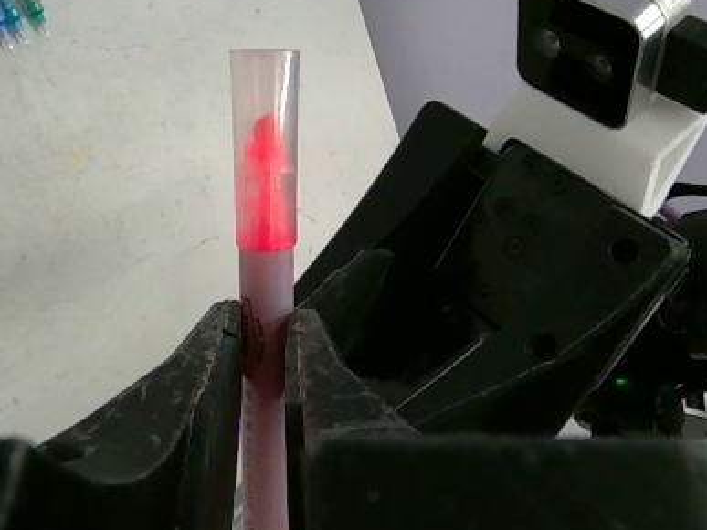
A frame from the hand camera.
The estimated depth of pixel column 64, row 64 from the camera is 38.9 centimetres.
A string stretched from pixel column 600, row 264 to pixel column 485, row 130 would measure 5.5 centimetres.
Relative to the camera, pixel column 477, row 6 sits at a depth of 72.9 centimetres.
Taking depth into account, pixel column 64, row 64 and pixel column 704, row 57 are 32.6 centimetres apart.
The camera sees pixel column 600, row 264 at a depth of 19.8 centimetres.
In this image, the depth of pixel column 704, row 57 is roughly 19.6 centimetres.
